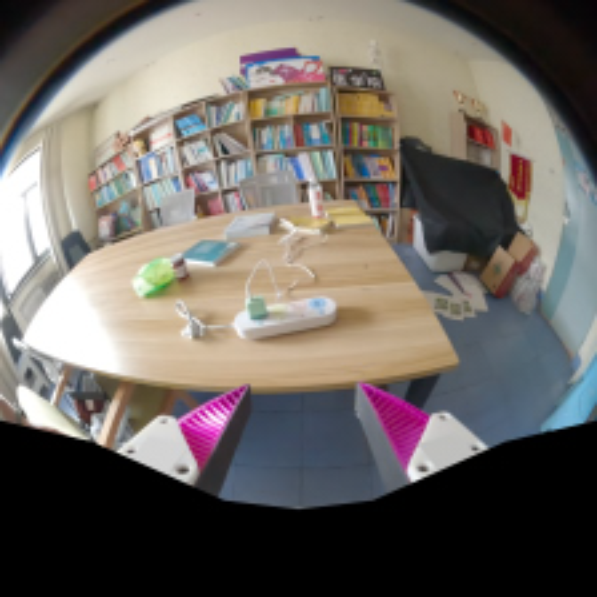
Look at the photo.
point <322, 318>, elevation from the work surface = 1 in
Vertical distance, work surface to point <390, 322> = 0 in
